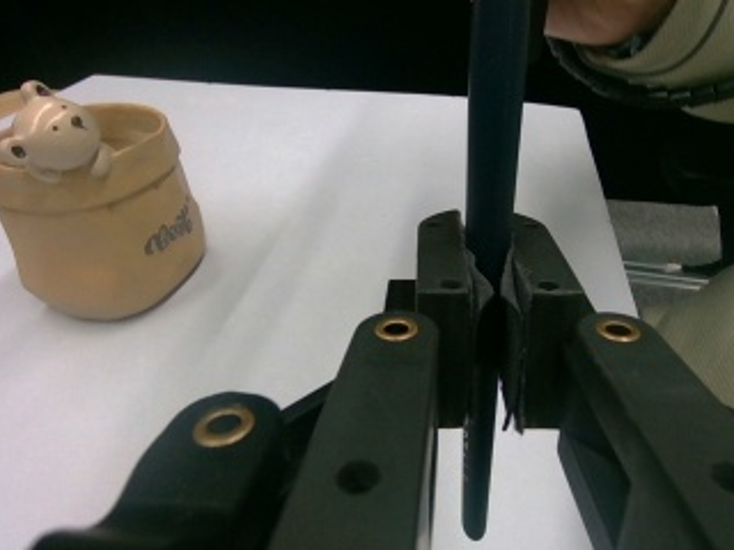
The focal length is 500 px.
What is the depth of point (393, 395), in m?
0.063
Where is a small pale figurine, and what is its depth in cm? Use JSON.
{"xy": [51, 145], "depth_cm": 18.4}
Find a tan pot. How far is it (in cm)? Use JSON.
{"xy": [106, 237], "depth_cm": 21.8}
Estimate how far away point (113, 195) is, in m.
0.211
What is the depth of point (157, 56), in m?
0.920
